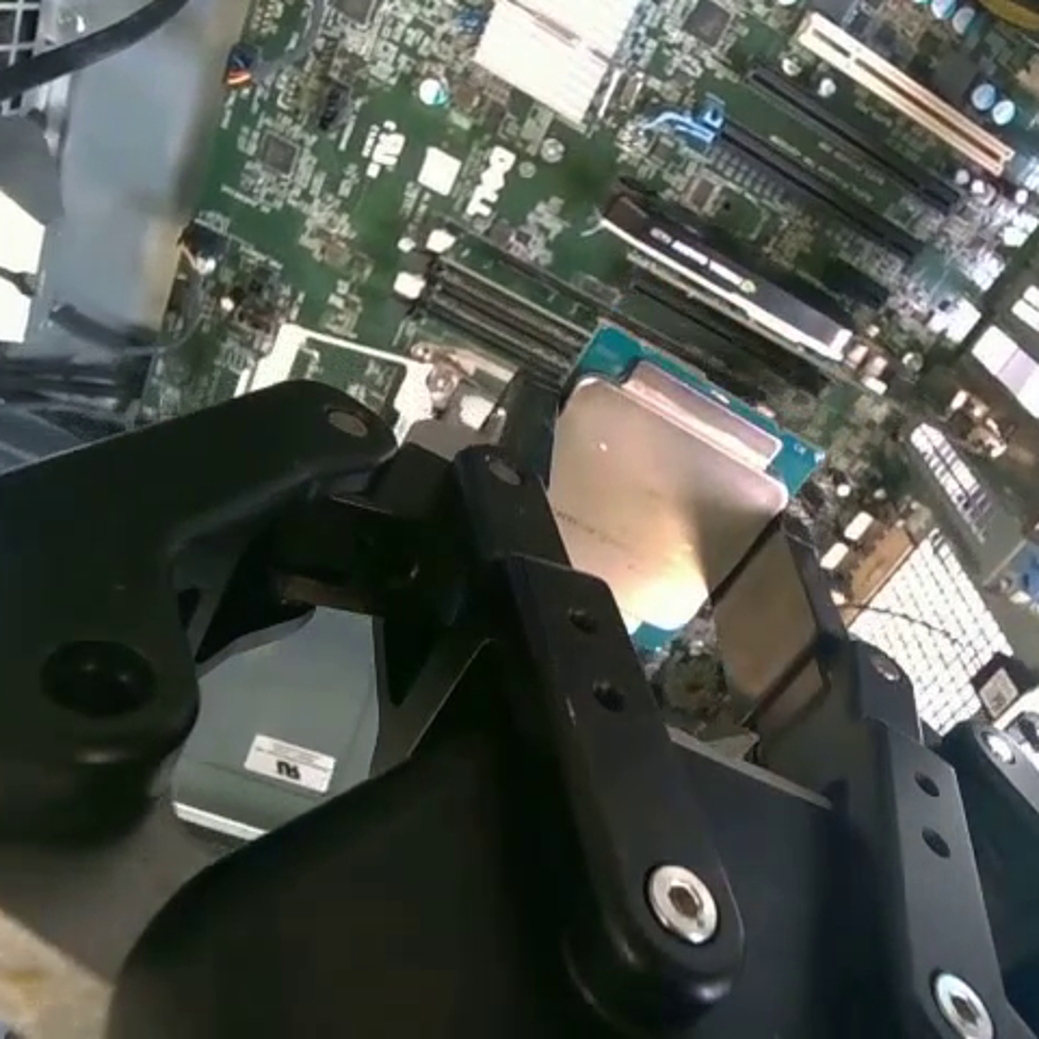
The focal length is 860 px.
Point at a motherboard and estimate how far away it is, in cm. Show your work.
Location: (784, 189)
Opposite edges: (208, 174), (1016, 249)
Apparent size = √((1016 − 208)² + (249 − 174)²) = 811 px
Real size ≈ 30.5 cm
Distance from the camera = focal length × real size / apparent size = 860 × 30.5 / 811 = 32.3 cm
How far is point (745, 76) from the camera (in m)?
0.287
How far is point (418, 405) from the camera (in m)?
0.350
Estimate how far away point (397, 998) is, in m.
0.056
